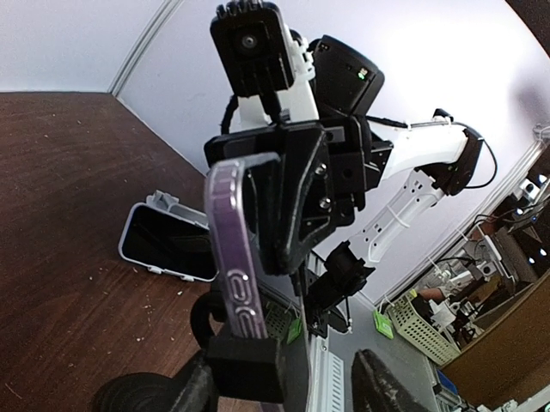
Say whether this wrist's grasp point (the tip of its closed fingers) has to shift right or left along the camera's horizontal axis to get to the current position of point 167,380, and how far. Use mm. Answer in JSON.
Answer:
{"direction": "left", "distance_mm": 121}

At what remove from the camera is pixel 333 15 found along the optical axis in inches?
23.35

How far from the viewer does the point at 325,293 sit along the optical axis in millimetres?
553

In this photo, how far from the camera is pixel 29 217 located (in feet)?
0.852

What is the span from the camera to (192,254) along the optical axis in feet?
1.248

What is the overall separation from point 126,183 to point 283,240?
1.468 ft

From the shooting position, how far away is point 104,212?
0.368m

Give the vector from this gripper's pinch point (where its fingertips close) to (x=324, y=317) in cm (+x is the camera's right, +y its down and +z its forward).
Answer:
(8.3, 15.6, 46.5)

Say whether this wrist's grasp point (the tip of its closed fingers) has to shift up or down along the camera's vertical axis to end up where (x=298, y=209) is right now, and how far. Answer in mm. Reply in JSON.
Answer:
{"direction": "up", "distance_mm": 55}

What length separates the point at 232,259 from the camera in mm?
79

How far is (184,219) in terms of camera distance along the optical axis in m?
0.363

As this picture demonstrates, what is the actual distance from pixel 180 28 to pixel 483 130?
0.861 meters

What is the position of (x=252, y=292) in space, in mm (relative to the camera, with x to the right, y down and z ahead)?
(-9, 23, 81)

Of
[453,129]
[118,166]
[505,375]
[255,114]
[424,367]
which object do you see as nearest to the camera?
[255,114]

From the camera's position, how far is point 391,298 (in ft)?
2.562

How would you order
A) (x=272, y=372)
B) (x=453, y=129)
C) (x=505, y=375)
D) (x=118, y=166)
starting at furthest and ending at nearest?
(x=505, y=375), (x=118, y=166), (x=453, y=129), (x=272, y=372)

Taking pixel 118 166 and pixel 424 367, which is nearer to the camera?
pixel 118 166

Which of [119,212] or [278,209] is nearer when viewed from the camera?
[278,209]

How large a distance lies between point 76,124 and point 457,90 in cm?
88.2

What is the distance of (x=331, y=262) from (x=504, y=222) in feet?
1.851

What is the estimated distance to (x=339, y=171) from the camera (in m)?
0.174

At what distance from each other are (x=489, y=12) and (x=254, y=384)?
0.932m

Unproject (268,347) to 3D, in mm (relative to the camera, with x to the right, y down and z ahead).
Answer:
(-4, 40, 81)

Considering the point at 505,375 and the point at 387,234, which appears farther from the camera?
the point at 505,375

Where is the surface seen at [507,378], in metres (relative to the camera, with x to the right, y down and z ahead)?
(2.167, 1.589, 1.888)

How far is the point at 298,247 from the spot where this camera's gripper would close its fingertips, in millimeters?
48

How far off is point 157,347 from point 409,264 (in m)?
0.693
